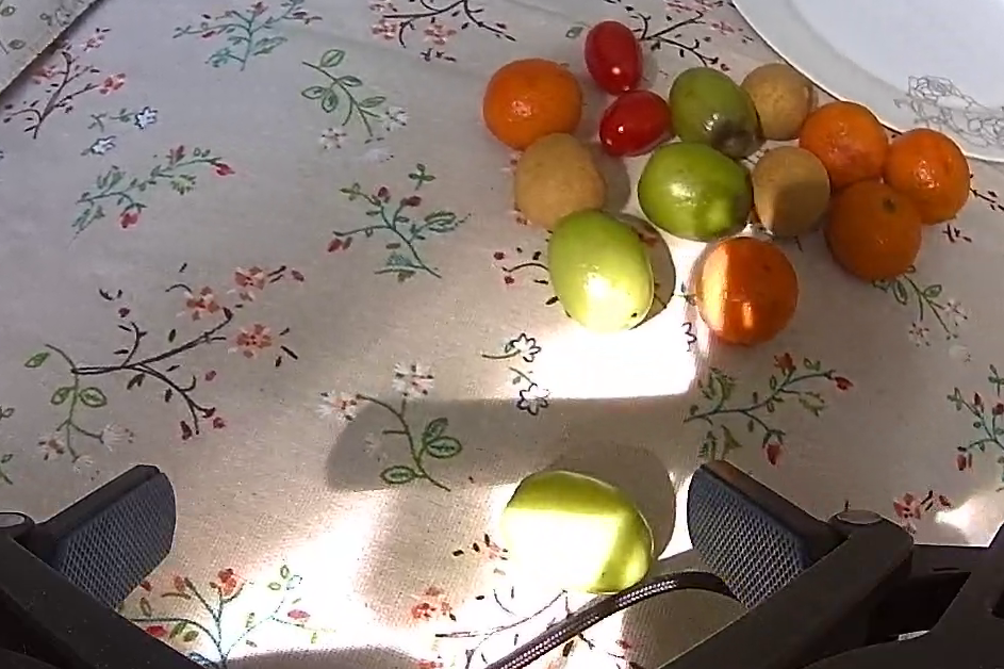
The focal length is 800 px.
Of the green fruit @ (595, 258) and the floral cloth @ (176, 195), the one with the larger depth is the floral cloth.
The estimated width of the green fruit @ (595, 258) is 27mm.
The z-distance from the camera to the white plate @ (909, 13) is 307mm.
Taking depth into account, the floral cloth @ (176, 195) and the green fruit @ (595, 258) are 132mm apart.
